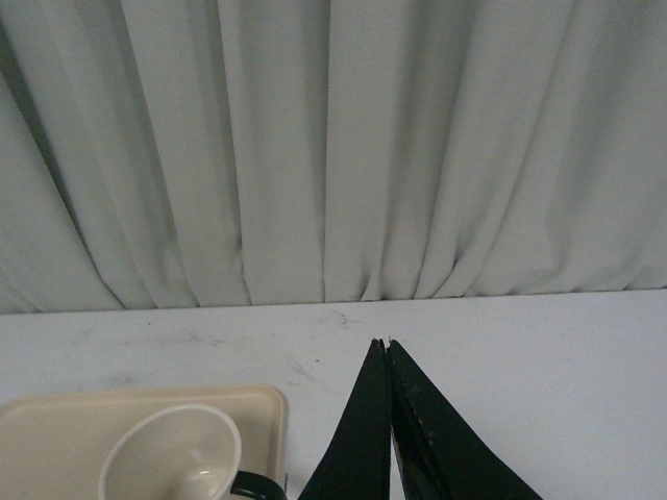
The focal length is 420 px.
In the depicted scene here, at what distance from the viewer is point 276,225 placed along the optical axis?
0.473 m

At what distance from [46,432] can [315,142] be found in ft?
1.299

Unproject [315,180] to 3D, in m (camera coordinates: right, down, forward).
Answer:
(-0.020, -0.079, 0.444)

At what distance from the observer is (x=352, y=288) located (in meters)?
0.550

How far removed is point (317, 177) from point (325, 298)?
0.615 feet

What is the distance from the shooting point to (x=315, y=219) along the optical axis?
0.472 meters

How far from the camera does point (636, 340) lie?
50.1 centimetres

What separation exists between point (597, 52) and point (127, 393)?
0.573 metres

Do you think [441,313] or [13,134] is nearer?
[13,134]

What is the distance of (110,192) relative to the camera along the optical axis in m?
0.431

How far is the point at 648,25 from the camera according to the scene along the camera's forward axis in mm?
365

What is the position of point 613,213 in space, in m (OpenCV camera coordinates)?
(0.323, -0.049, 0.476)

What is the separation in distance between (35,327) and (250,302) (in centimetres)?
28.7

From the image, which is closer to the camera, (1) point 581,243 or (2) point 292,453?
(2) point 292,453

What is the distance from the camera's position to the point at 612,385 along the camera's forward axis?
1.459 feet

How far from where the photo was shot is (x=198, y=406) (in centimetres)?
32.0

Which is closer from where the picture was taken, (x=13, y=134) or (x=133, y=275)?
(x=13, y=134)
